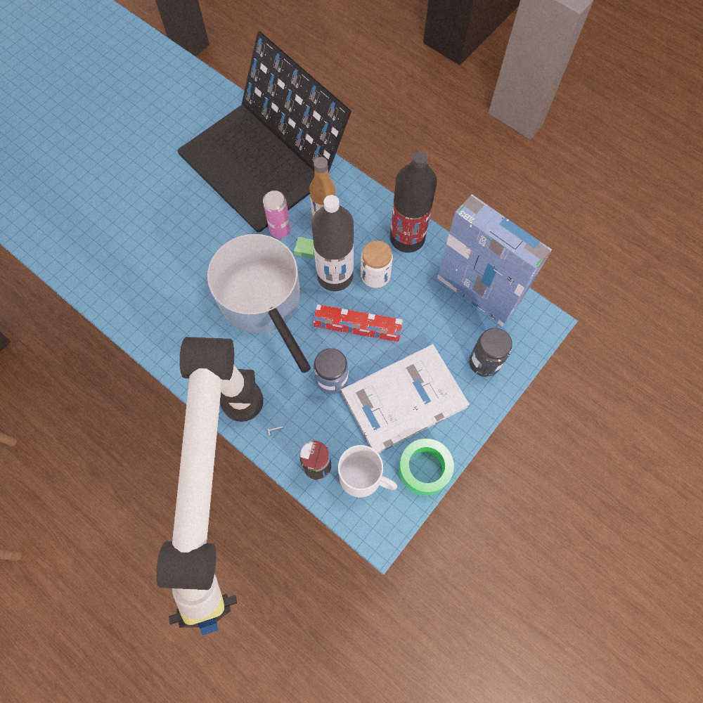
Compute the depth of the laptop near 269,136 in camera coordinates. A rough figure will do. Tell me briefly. 1.7 metres from the camera.
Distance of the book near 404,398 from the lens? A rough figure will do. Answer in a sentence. The book near 404,398 sits about 1.4 metres away.
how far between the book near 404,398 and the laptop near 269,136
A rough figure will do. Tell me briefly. Close to 0.8 metres.
